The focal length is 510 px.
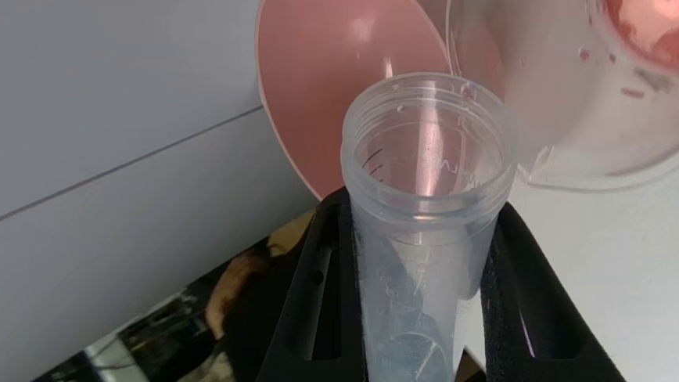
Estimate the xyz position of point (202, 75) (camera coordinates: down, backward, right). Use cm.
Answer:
(-8.6, -39.1, -10.1)

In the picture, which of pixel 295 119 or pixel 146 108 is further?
pixel 146 108

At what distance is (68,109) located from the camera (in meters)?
0.33

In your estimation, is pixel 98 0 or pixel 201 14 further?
pixel 201 14

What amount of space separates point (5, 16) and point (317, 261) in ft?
0.78

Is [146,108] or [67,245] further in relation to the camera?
[67,245]

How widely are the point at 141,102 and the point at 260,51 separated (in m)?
0.12

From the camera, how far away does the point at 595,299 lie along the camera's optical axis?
0.29 meters

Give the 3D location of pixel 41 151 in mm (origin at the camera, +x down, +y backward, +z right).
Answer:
(-25, -339, -191)

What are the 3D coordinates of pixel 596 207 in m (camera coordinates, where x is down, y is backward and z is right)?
(0.009, -0.264, 0.140)

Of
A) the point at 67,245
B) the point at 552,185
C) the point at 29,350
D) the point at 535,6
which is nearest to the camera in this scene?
the point at 535,6

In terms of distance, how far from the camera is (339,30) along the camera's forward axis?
29.9cm

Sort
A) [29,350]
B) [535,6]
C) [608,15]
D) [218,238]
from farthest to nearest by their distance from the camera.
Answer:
[218,238] > [29,350] > [535,6] > [608,15]

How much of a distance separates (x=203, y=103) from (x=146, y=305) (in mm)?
381

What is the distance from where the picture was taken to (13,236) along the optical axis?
384 mm

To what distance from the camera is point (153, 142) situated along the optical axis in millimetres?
413

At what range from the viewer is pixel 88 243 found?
460 mm

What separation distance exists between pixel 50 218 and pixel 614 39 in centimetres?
39.4

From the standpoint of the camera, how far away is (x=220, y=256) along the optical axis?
0.74 meters

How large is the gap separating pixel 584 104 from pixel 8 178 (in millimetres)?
346

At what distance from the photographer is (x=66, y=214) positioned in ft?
1.33

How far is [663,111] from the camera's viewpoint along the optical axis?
21.8 cm

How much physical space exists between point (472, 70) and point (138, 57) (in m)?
0.22
